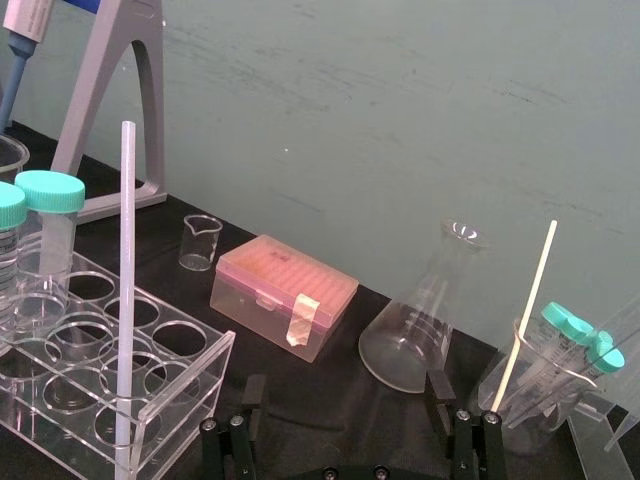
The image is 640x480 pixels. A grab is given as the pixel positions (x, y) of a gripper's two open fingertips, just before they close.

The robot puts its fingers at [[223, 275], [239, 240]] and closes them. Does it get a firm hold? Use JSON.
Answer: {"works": false, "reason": "slips"}

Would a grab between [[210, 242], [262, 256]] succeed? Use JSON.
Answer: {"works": false, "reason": "finger_hits_object"}

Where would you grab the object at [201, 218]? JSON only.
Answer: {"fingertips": [[169, 242], [226, 252]]}

